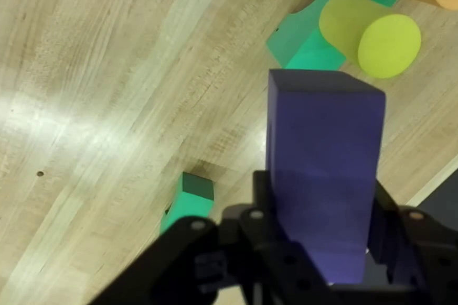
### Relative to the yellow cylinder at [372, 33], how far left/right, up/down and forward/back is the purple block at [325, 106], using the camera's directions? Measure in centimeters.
Left by 4.4 cm, then down by 5.2 cm, then back by 8.5 cm

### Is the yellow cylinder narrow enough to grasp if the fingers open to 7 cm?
Yep

